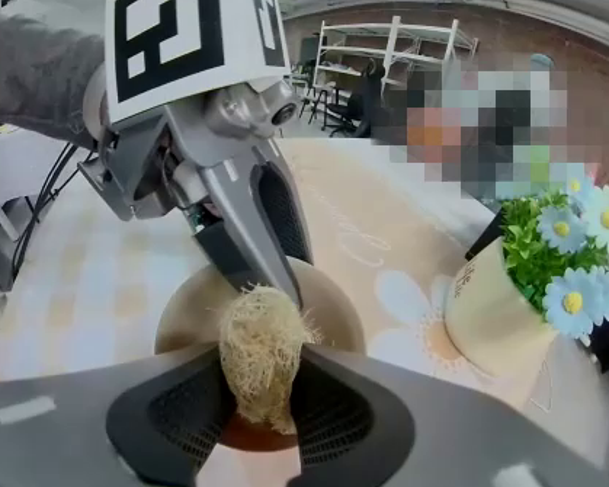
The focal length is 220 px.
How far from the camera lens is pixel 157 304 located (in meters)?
0.155

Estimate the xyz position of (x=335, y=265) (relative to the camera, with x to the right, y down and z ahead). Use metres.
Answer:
(0.032, 0.023, 0.229)

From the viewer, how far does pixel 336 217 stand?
291mm

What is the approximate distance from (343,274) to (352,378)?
15.4 centimetres

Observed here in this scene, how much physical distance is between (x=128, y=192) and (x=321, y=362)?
11.7 cm

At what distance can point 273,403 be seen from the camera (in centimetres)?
8.6

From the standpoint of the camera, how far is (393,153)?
558 mm

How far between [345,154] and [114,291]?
48.4 cm

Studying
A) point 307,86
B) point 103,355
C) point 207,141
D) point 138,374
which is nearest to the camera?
point 138,374

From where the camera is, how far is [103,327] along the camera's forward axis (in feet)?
0.413

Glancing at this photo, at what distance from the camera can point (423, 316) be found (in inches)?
7.94

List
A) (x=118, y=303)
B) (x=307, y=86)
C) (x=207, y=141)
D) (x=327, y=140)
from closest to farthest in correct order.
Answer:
(x=207, y=141), (x=118, y=303), (x=327, y=140), (x=307, y=86)

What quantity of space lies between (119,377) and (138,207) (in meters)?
0.101

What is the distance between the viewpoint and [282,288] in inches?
4.81

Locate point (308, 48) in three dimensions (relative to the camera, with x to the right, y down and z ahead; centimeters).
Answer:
(23.1, -388.9, 354.4)

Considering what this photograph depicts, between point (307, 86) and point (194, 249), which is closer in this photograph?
point (194, 249)

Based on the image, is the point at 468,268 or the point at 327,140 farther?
the point at 327,140

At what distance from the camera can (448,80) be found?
2.159 meters

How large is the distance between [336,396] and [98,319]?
0.626 feet

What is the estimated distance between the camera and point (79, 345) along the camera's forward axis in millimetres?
109

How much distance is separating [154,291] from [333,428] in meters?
0.173

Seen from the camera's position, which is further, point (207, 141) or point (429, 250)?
point (429, 250)

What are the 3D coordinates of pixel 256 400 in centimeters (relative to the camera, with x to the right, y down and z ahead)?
(-1.9, 6.9, 8.3)
